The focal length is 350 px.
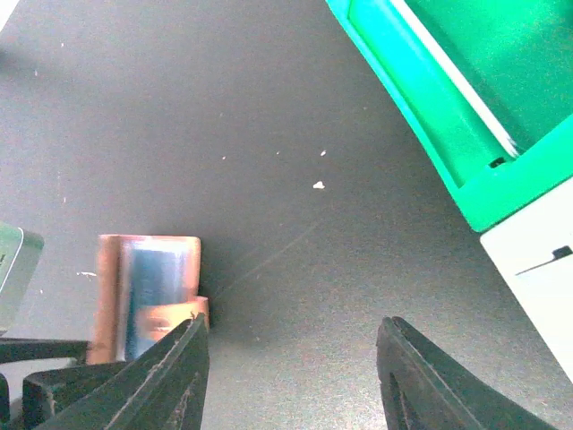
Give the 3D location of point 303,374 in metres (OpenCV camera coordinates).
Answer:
(0.011, 0.085, 0.189)

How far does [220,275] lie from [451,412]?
18.9 cm

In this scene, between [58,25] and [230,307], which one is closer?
[230,307]

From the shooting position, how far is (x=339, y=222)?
184mm

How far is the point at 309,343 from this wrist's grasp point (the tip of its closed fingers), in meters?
0.100

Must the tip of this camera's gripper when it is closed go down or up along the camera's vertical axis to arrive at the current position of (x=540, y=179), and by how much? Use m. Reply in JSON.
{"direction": "up", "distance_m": 0.043}

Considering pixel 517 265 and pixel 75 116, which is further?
pixel 75 116

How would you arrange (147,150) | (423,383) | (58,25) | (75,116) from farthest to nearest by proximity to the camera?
1. (58,25)
2. (75,116)
3. (147,150)
4. (423,383)

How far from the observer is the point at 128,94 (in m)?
0.330

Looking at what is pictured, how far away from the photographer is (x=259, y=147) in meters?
0.223

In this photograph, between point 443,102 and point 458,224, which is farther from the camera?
point 458,224

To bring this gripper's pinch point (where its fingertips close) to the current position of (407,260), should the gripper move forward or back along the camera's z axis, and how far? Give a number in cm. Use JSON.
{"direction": "forward", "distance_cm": 6.5}

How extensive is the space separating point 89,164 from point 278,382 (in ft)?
0.988

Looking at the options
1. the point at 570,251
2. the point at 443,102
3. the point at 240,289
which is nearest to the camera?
the point at 570,251

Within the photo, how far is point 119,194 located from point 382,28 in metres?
0.273

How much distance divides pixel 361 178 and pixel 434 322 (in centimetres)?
7.6

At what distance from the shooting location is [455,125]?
11.2cm

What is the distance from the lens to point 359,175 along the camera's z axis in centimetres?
17.9

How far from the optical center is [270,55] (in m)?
0.224

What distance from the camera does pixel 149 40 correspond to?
12.44 inches

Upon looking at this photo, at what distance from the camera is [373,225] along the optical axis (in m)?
0.172

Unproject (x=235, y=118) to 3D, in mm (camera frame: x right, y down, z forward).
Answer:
(-32, -66, 238)

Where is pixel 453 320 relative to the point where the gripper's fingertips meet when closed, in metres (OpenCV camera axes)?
(0.069, 0.011, 0.052)

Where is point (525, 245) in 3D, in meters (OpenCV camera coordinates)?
(0.071, 0.008, 0.101)

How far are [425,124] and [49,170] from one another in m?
0.463

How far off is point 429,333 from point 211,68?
225mm

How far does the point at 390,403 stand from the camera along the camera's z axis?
0.089 metres
